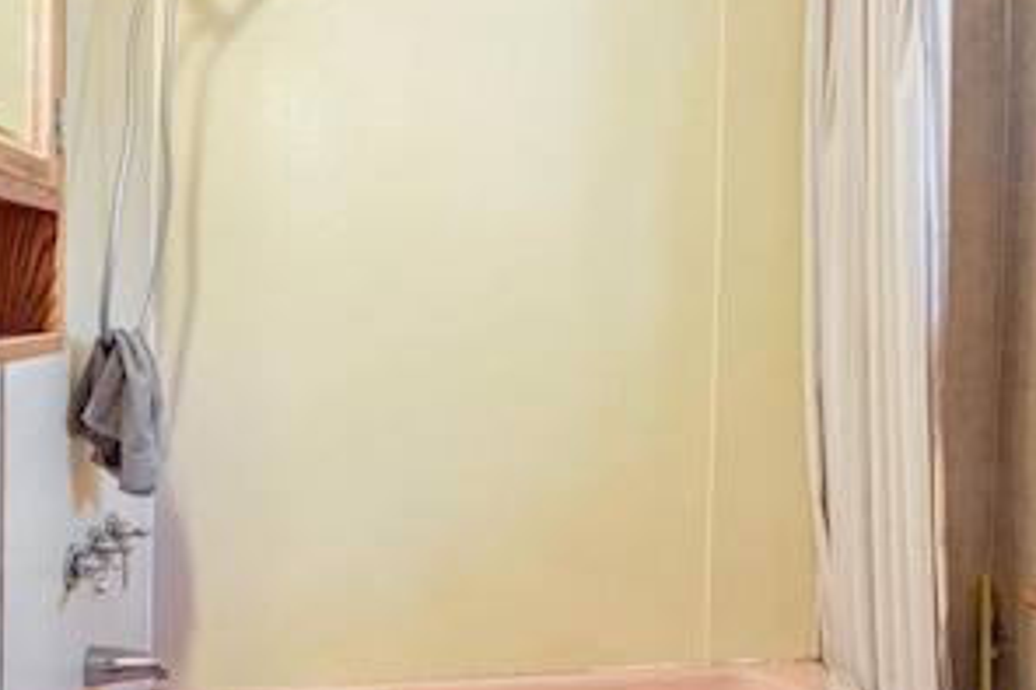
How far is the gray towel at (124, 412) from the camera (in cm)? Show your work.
Opposite edges: (126, 327), (124, 493)
True size: about 27.3 cm
Size in the image = sqrt((126 - 124)^2 + (493 - 327)^2) = 166 px
Focal length: about 820 px
Depth = focal length * true size / size in the image = 820 * 27.3 / 166 = 134.9 cm
